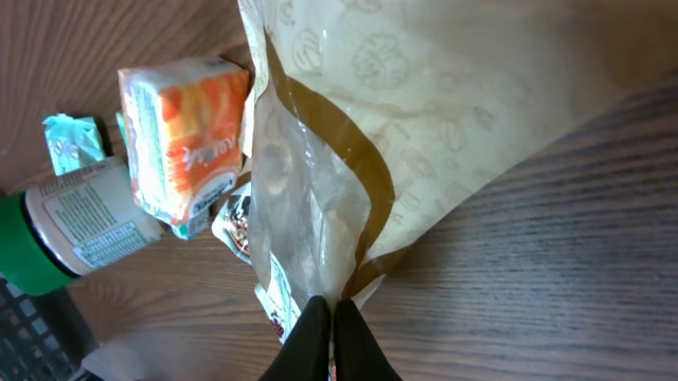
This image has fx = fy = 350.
To stop the jar from being pushed sideways into the orange-and-white packet at <182, 95>, which side of the jar should a stopper go on, right or left, as the camera sees it?
Answer:
right
Which side of the small packet at <71, 133>, right or left from the camera's view, is farther from the orange-and-white packet at <182, 95> for a hand to reach in?
Answer:
left
If you rotated this photo by 180 degrees, would the orange-and-white packet at <182, 95> be the lower of the two, compared with the jar?
Answer:
yes
In a NumPy image array indexed as img[row, col] with row 0 at the top, is the row index of the small packet at <71, 133> larger than that of the jar?
Answer:
no
Should a planner that only sees the right half of the picture be able to grasp the small packet at <71, 133>?
Answer:
no
Would the jar have to move leftward in the picture to reach its centre?
Answer:
no
